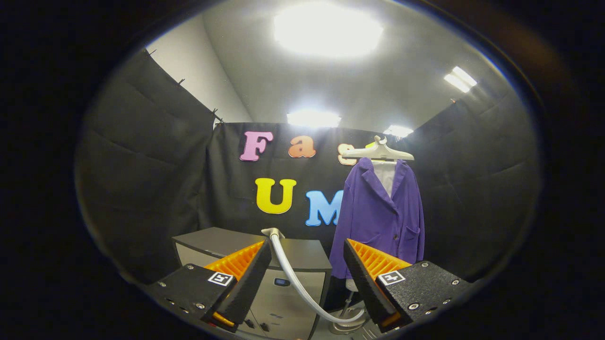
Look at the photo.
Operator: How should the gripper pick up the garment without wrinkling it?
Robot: Lift it by its hanger rather than squeezing the fabric.
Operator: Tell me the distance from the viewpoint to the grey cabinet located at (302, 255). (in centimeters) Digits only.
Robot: 46.4
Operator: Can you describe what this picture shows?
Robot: A fisheye view past two gripper fingers shows a purple jacket on a white hanger, grey cabinets with a pale hose, and colourful letters on a black curtain.
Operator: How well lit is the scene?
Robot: Brightly lit by ceiling lights
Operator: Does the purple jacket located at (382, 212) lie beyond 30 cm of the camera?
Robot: yes
